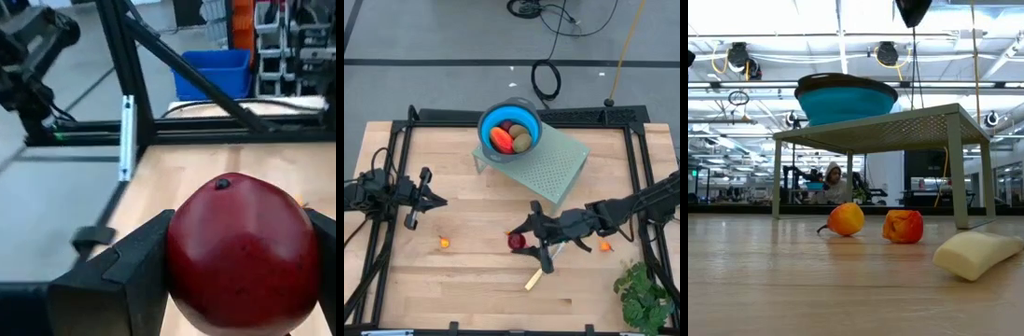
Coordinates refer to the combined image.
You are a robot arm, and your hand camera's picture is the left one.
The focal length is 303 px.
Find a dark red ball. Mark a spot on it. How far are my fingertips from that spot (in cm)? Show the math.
Where the fingertips would meet: at (235, 221), depth ≈ 10.9 cm
Dark red ball: at (244, 252), depth ≈ 7.3 cm
Forward = object depth - fingertip depth = 7.3 - 10.9 = -3.6 cm
Right of the fingertips ≈ -0.2 cm
Down from the fingertips ≈ 0.1 cm
Distance = √(forward² + right² + down²) = √((-3.6)² + (-0.2)² + 0.1²) = 3.6 cm
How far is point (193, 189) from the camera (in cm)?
48.1
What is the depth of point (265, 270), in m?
0.073
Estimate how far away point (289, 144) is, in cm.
54.4
